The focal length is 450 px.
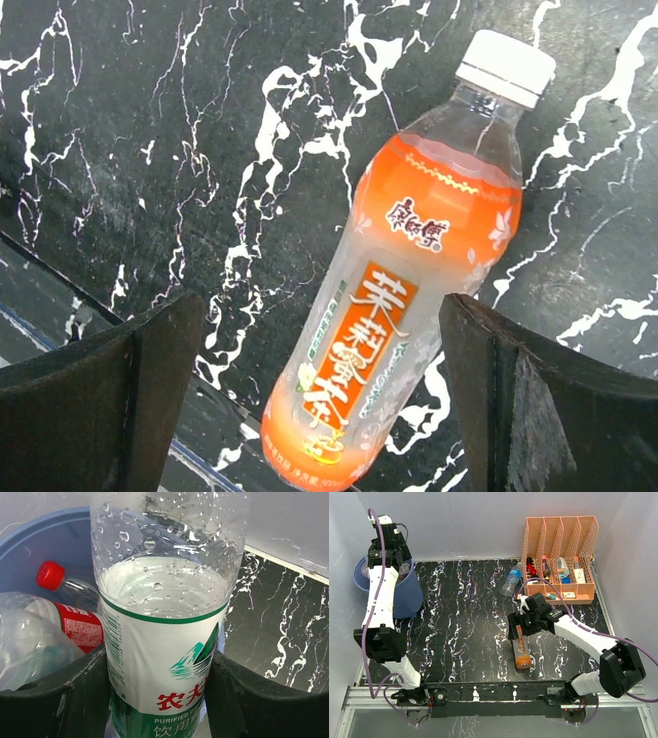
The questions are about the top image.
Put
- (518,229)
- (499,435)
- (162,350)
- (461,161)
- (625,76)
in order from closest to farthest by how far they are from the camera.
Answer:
(499,435) < (162,350) < (461,161) < (625,76) < (518,229)

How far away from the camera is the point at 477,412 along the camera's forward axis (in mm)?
111

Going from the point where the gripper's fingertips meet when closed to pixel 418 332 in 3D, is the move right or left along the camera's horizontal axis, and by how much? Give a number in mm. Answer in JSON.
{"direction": "right", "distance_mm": 38}

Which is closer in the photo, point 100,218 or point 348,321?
point 348,321

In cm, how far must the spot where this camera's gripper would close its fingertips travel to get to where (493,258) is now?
6.5

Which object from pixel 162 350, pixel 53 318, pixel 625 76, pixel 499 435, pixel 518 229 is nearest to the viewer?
pixel 499 435

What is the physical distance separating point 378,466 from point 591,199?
20.3 cm

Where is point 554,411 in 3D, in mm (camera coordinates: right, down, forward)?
(37, 27, 70)

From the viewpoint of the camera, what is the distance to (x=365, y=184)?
166 mm

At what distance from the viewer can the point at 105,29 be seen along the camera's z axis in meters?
0.256

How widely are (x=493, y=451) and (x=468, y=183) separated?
85 mm

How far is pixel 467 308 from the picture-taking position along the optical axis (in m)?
0.122

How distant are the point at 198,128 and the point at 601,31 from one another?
198 mm

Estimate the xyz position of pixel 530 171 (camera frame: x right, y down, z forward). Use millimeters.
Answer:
(89, -33, 193)

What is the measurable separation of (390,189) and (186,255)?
0.566 feet

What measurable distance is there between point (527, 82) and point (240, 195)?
16.2cm

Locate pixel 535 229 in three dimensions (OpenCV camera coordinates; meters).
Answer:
(0.094, -0.008, 0.200)

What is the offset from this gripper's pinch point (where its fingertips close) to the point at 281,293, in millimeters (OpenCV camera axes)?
(-25, 10, 117)

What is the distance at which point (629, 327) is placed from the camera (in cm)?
19.7

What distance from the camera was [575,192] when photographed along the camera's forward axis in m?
0.189

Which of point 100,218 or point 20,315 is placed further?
point 20,315

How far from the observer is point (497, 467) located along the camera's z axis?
9.7 centimetres

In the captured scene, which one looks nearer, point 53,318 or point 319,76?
point 319,76

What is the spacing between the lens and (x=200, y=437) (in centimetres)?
34.0

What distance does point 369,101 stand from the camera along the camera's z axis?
0.693ft

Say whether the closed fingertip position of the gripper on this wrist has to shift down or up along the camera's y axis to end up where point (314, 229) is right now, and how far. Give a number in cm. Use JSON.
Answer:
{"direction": "up", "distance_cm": 2.8}

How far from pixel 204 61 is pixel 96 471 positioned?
8.22 inches
